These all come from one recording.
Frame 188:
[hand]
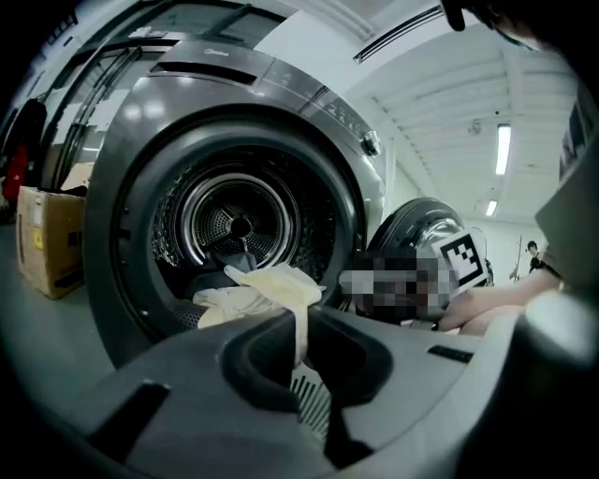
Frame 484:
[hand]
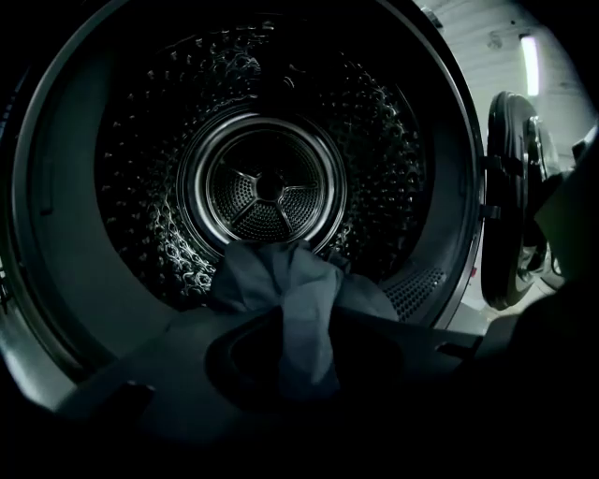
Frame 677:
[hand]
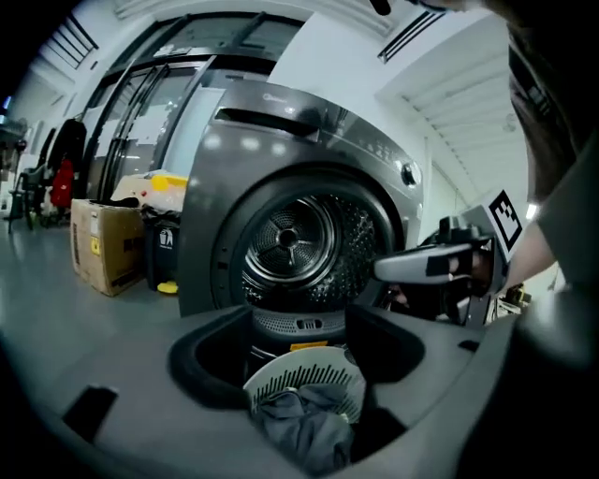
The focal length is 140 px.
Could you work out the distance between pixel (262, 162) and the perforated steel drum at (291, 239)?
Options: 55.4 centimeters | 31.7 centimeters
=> 55.4 centimeters
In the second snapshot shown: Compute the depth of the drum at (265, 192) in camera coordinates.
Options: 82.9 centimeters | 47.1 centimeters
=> 47.1 centimeters
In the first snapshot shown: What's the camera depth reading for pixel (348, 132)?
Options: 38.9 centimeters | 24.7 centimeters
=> 24.7 centimeters
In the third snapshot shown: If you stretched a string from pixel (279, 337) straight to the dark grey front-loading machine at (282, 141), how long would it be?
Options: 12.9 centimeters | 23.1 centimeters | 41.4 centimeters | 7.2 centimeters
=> 41.4 centimeters
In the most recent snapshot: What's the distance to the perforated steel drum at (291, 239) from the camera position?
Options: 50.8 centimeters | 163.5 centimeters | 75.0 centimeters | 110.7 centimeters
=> 75.0 centimeters
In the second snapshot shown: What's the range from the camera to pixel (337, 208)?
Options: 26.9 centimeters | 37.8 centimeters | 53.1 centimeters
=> 53.1 centimeters
